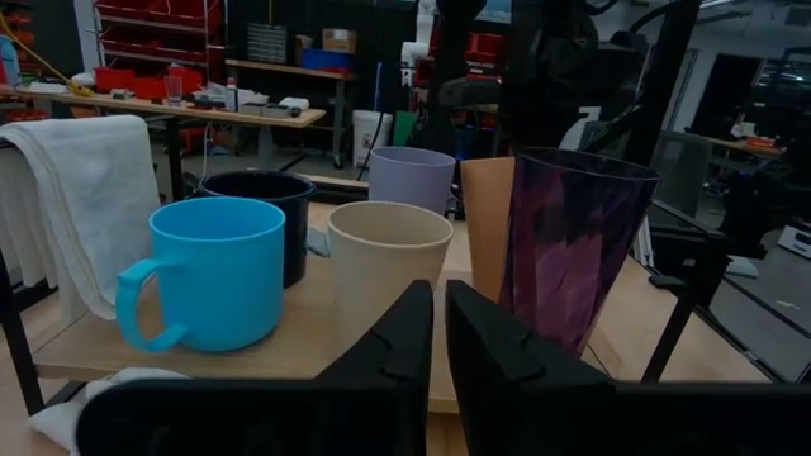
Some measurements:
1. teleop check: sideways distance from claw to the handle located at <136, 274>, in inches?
6.5 inches to the left.
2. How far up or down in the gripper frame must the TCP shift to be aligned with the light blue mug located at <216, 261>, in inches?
1.9 inches down.
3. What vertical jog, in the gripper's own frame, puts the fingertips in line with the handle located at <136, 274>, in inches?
1.8 inches down.
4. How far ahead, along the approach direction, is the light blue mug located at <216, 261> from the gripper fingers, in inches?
5.3 inches.
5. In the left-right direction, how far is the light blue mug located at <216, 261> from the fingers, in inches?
5.1 inches to the left.
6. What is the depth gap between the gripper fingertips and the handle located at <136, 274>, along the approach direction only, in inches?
4.4 inches.
